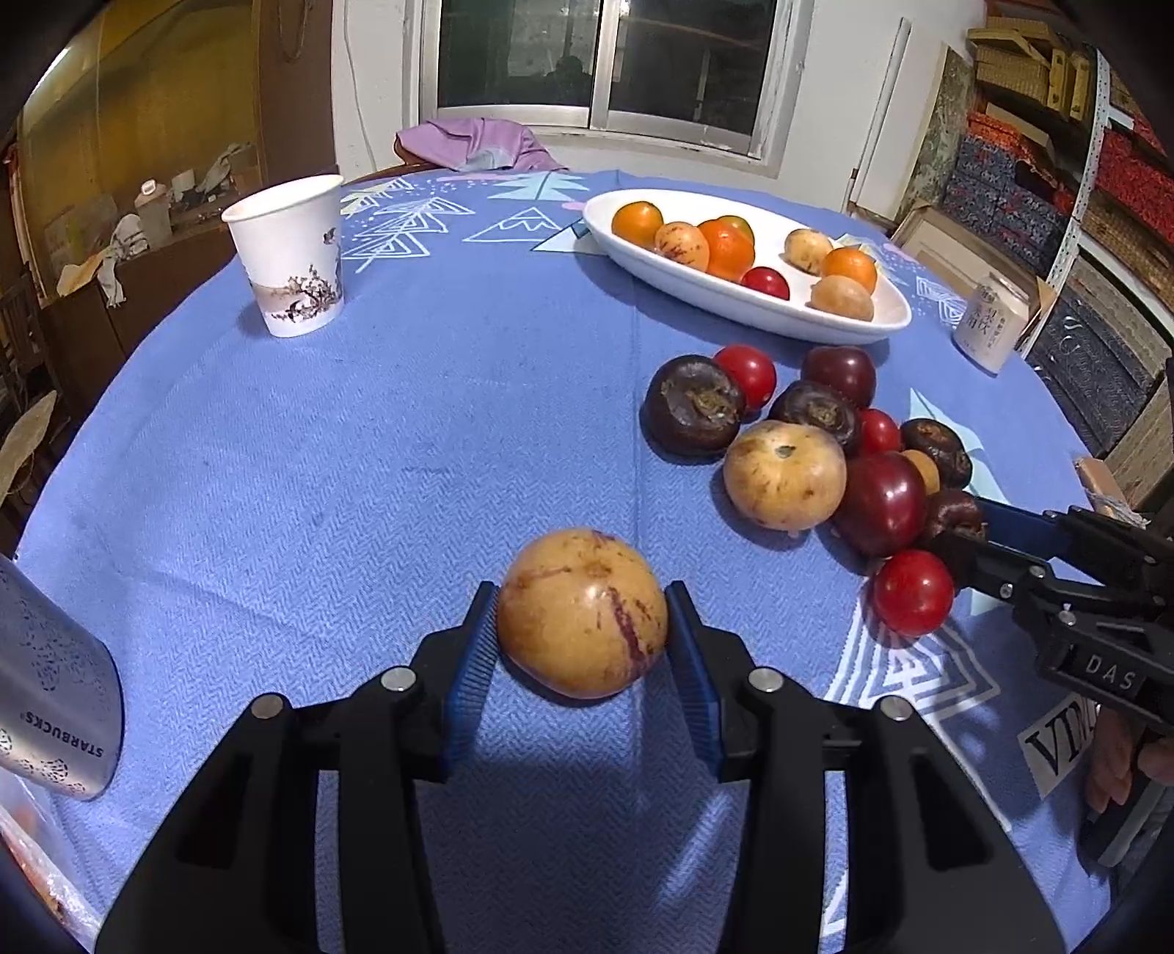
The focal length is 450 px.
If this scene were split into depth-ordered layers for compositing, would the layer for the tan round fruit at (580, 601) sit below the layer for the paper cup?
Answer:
no
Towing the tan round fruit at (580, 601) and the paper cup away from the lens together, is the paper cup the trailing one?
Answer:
no
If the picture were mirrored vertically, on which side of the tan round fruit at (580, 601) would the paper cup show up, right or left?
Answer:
left
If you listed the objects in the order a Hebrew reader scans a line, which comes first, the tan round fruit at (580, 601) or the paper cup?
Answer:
the tan round fruit
